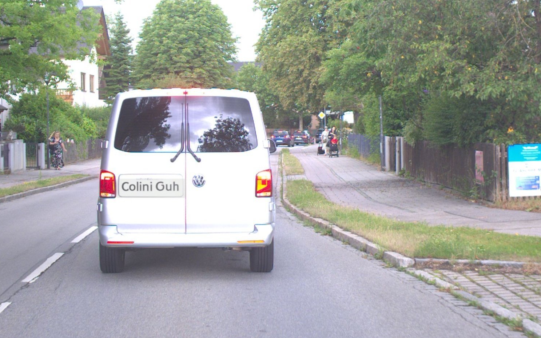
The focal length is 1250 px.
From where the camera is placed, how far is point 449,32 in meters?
22.2

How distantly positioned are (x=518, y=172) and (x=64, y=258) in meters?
8.66

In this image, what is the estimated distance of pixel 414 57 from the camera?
22.4 m

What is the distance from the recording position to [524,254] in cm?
1402

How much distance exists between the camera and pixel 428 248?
1474 centimetres

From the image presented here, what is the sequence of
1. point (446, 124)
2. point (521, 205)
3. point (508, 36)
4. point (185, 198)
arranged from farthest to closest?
point (446, 124)
point (508, 36)
point (521, 205)
point (185, 198)

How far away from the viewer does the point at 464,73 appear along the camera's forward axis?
72.2 ft

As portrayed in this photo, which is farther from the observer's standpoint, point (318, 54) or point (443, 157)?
point (318, 54)

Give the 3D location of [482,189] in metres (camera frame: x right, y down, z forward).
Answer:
(3.96, 0.38, 23.43)

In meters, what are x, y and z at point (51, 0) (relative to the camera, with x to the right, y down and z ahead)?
(-7.24, -5.51, 40.88)

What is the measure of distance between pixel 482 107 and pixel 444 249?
9800mm

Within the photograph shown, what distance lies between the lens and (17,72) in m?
41.1

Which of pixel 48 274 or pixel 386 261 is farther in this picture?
pixel 386 261

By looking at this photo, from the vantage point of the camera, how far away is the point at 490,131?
22.7 meters

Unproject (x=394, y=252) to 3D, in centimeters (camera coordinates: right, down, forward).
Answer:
(146, 97, 1468)

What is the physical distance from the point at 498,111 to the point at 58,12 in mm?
20155

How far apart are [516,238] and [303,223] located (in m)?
5.51

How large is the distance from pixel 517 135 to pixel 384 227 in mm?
5048

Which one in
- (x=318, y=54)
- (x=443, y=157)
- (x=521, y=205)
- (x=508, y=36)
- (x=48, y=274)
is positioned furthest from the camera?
(x=318, y=54)

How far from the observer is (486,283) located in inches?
495

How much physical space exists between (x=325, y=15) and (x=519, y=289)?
60661 mm

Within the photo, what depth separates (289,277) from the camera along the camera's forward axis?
13.1 metres

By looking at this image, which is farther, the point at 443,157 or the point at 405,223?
the point at 443,157
